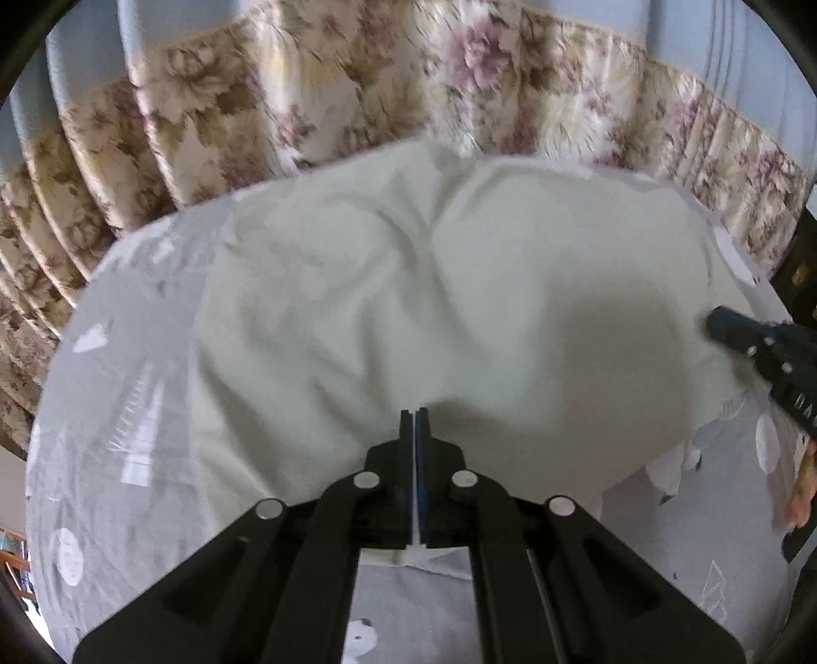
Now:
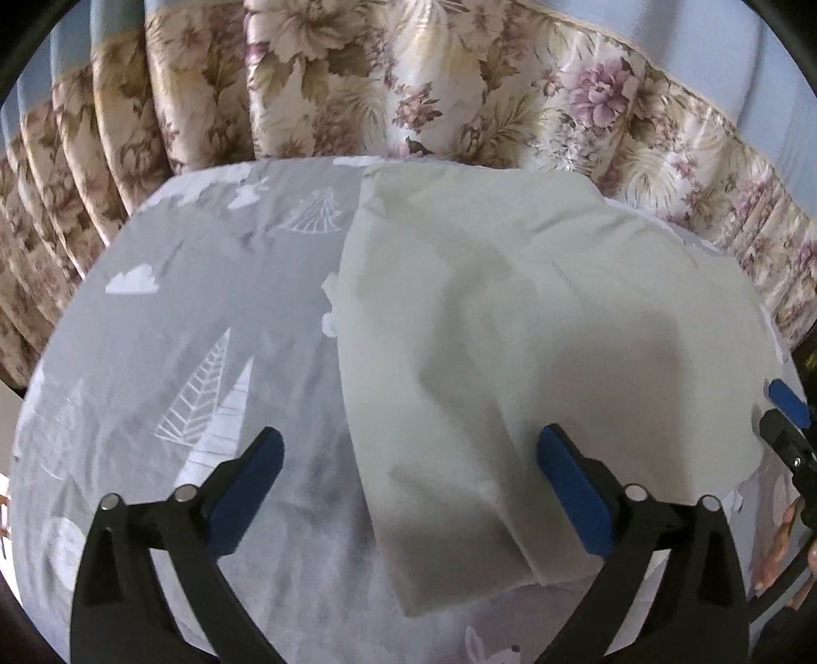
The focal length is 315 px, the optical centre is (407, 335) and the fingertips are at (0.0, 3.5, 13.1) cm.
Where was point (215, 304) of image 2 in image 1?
[141, 343]
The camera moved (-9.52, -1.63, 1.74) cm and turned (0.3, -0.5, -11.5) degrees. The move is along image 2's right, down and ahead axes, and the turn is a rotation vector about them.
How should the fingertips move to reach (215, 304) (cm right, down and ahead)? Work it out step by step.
Same point in image 1: (141, 343)
Lens distortion: too large to triangulate
Estimated depth ~ 18.1 cm
Right of the camera ~ -12.8 cm
Down from the camera ~ -2.1 cm
From the fingertips = (right, down, depth) - fingertips = (-12.8, -2.1, 18.1) - (0.0, 3.5, 13.1) = (-12.8, -5.6, 5.0) cm
Would closing now pinch that exact spot? no
